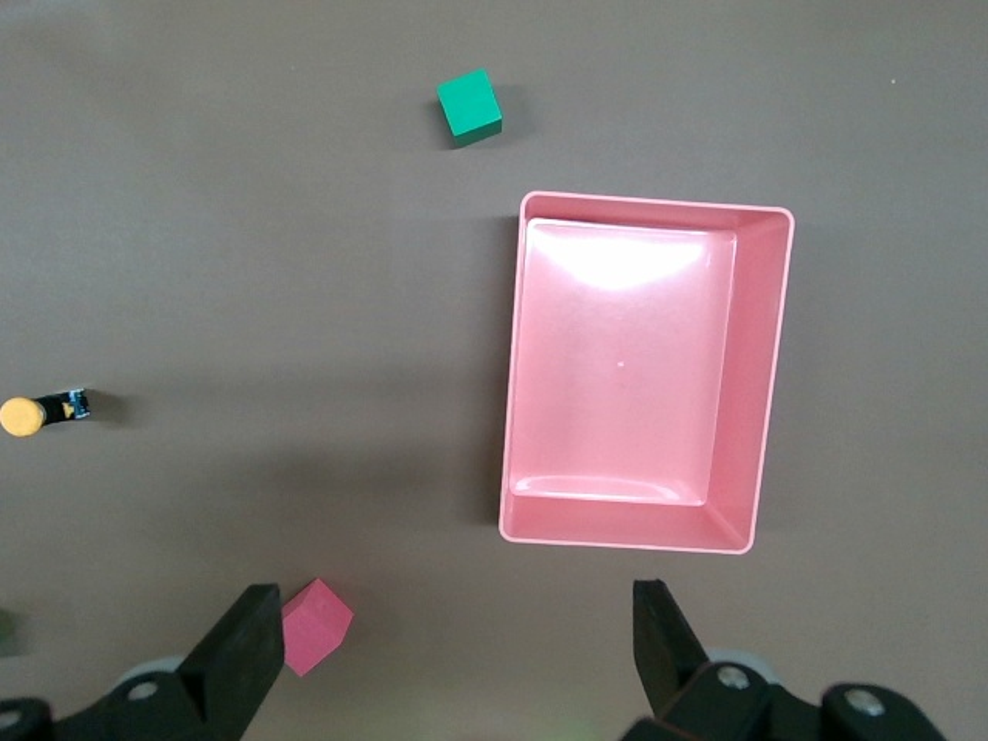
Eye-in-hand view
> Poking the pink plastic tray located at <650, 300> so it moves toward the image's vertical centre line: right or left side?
right
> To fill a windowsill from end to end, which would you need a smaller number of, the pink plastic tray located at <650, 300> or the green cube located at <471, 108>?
the pink plastic tray
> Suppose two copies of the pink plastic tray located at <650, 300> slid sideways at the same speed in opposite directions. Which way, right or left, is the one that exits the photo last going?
left
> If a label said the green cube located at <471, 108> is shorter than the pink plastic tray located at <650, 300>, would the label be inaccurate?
no
